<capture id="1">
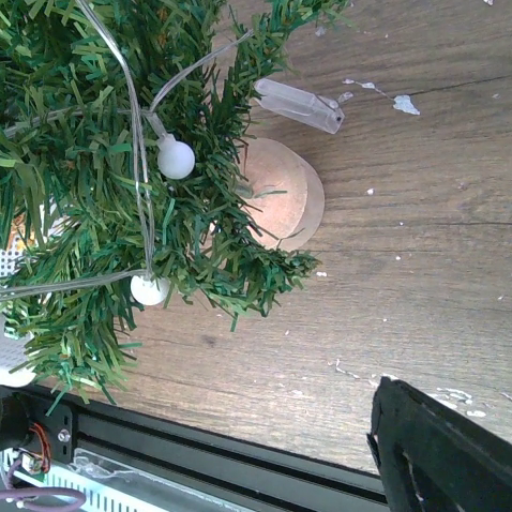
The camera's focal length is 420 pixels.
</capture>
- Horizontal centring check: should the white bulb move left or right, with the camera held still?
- right
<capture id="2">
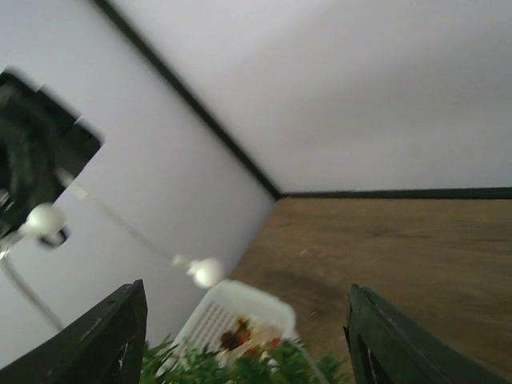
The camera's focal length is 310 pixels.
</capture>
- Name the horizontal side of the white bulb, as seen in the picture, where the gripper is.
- right
